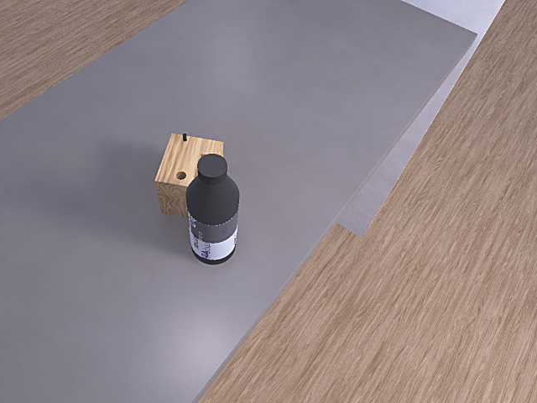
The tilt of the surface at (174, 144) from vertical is 90 deg.
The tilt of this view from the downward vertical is 34 deg.
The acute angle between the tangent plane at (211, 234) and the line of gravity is 0 deg.
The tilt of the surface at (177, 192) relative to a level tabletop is 90 deg.
